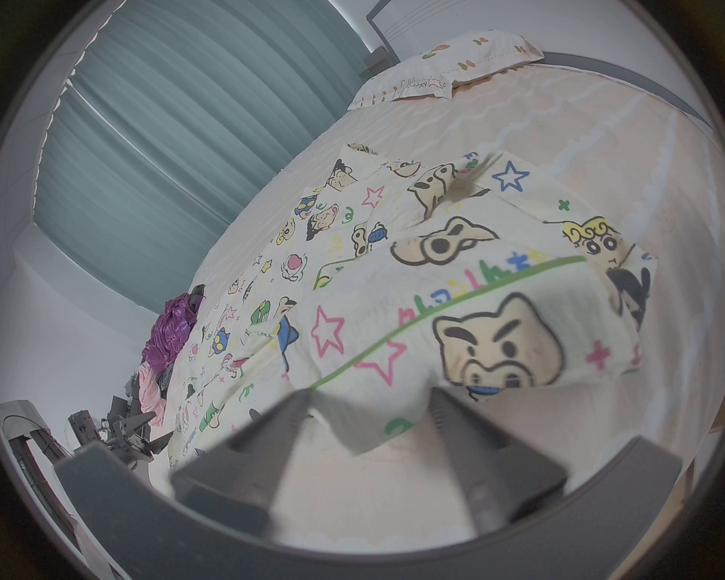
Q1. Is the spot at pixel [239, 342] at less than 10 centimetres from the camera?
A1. No

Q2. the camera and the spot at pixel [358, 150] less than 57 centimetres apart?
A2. Yes

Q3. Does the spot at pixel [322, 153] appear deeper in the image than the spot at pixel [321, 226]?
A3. Yes

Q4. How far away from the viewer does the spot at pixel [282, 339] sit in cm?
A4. 13.5 centimetres

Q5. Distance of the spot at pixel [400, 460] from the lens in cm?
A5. 7.6 centimetres

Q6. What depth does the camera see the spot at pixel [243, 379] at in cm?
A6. 15.6 centimetres

